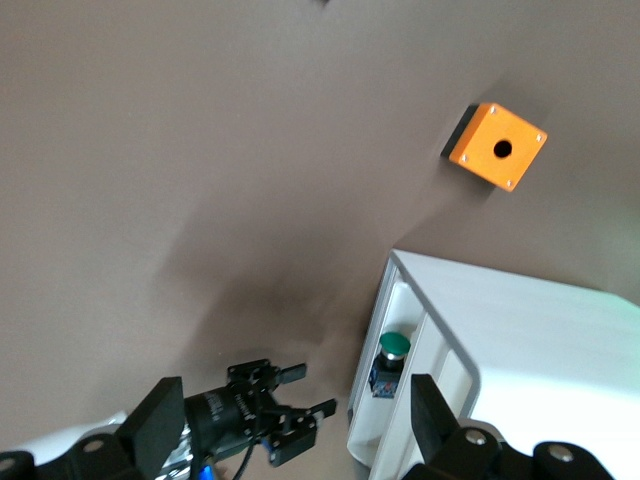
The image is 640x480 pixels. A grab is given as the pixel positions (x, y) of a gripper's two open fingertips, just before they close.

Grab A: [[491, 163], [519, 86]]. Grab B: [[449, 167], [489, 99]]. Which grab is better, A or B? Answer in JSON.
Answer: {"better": "B", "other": "finger_hits_object"}

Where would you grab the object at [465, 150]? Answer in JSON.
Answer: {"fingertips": [[464, 175], [498, 102]]}

